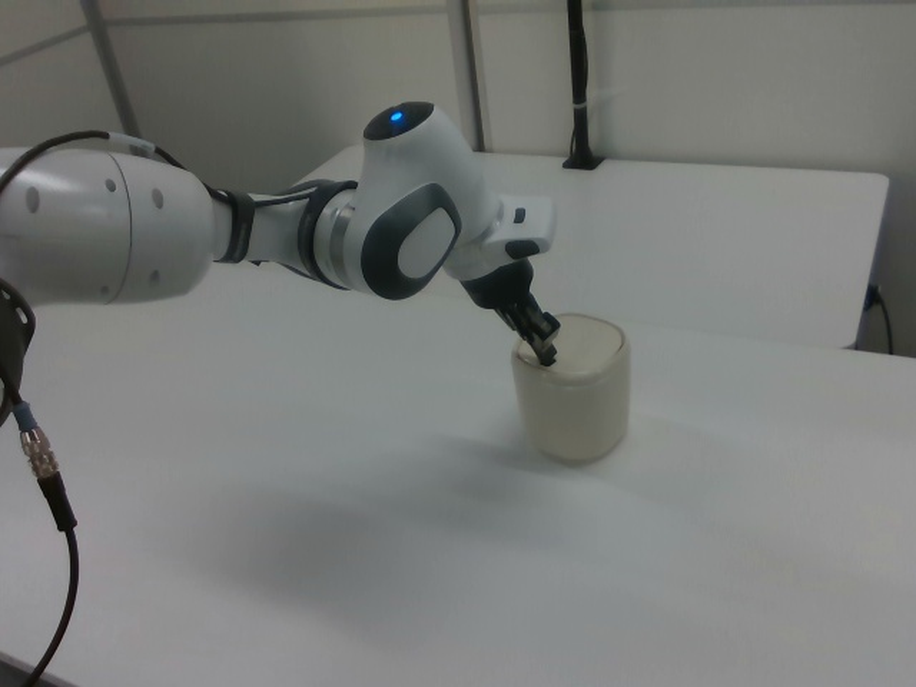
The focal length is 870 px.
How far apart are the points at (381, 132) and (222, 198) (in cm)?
15.1
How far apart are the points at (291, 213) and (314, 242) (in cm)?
4.3
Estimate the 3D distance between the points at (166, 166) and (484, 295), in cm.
36.8
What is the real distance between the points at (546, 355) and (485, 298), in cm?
13.4
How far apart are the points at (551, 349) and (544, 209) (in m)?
0.203
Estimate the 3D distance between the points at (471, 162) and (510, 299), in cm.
16.0
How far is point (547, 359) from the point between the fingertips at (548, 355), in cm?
1.7
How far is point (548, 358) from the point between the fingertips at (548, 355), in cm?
1.8
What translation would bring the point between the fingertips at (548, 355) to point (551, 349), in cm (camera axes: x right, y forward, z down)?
0.1, -2.1, -0.7
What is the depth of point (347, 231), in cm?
76.6
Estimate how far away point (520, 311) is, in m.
0.914
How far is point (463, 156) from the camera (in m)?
0.797
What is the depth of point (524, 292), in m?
0.906
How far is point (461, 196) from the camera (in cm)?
80.6
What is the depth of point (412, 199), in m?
0.765
